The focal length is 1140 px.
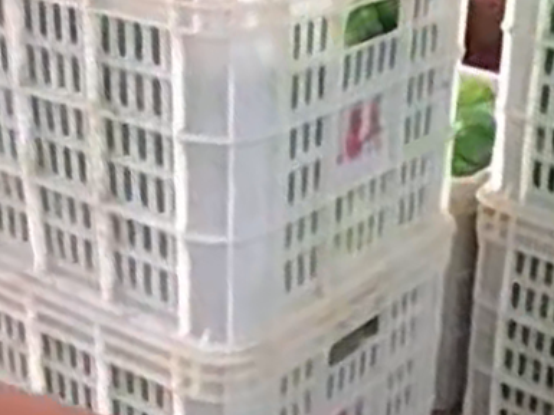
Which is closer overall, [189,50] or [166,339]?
[189,50]

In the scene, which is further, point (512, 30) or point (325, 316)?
point (512, 30)

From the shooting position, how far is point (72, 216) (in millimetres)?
912

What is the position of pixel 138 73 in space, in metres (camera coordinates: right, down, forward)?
(-0.099, -0.096, 0.818)

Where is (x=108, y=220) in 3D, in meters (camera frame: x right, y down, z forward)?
(-0.130, 0.010, 0.883)

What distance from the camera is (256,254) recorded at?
85.9cm

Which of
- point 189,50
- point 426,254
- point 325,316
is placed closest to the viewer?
point 189,50

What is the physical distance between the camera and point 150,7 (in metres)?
0.811

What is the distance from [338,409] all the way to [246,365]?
175 mm

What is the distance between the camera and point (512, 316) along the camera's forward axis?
113.5cm

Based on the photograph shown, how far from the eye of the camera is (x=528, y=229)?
1080 mm

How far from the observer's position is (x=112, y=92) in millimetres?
853

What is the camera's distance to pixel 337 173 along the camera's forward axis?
2.933 ft

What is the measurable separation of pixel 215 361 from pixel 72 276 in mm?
160

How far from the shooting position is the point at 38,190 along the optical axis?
3.049 feet

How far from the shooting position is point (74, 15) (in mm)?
851

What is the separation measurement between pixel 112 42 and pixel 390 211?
29.3 cm

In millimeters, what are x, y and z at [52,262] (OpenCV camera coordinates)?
(-188, 46, 962)

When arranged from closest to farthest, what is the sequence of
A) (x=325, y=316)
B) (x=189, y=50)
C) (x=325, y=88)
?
(x=189, y=50) < (x=325, y=88) < (x=325, y=316)

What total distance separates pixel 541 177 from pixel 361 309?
239 mm

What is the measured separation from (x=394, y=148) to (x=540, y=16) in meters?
0.201

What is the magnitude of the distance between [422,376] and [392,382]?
0.188 ft
